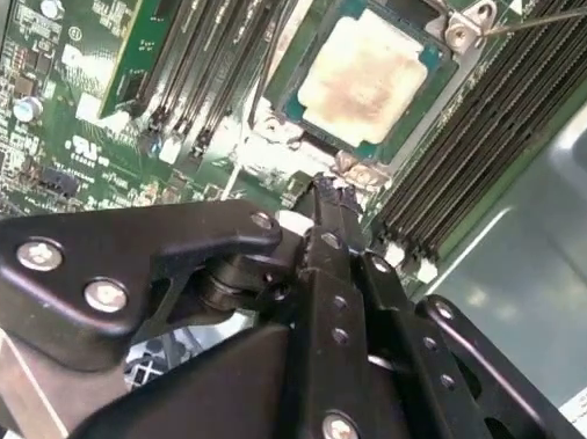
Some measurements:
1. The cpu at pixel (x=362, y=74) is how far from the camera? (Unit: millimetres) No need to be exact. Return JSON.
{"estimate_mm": 187}
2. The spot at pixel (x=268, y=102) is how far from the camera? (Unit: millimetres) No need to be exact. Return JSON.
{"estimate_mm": 198}
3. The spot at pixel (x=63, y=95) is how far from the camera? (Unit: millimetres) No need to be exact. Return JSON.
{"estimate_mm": 199}
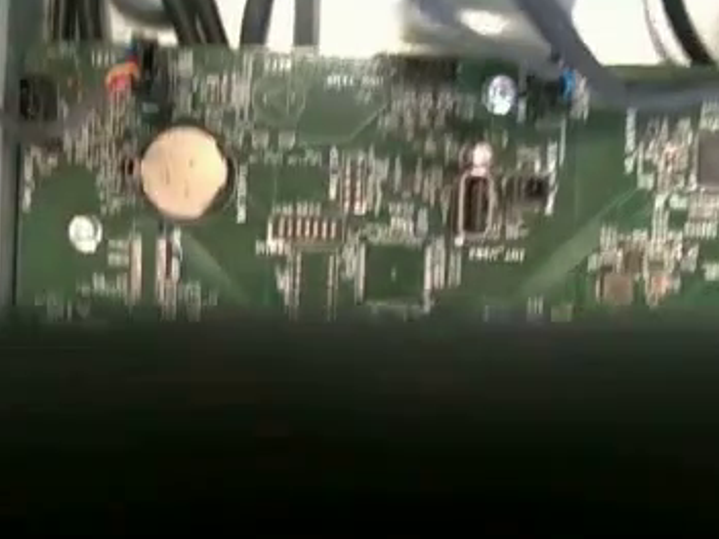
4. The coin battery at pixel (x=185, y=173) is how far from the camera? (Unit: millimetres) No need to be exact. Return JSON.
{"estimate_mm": 183}
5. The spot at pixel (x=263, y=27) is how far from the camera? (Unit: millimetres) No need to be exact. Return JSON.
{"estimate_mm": 204}
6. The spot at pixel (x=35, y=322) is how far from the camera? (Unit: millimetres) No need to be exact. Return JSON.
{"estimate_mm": 188}
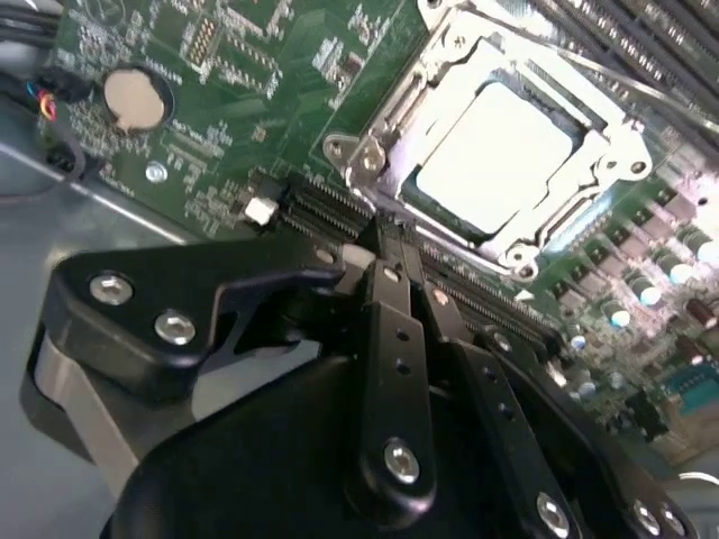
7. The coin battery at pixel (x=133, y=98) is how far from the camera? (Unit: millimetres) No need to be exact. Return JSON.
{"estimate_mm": 148}
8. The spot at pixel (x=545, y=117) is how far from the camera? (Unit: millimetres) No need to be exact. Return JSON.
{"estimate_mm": 144}
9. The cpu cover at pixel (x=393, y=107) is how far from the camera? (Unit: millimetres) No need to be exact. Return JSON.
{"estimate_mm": 147}
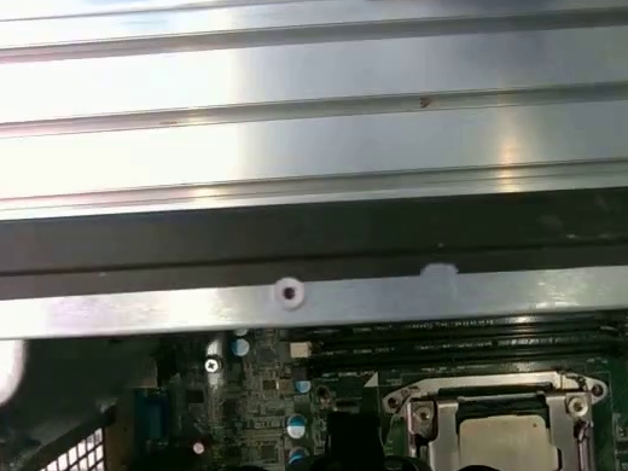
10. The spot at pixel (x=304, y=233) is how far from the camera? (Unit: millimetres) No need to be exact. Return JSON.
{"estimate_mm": 73}
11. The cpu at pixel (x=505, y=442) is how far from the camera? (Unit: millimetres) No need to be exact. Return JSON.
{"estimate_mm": 206}
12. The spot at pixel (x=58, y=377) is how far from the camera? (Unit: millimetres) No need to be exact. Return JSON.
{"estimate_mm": 114}
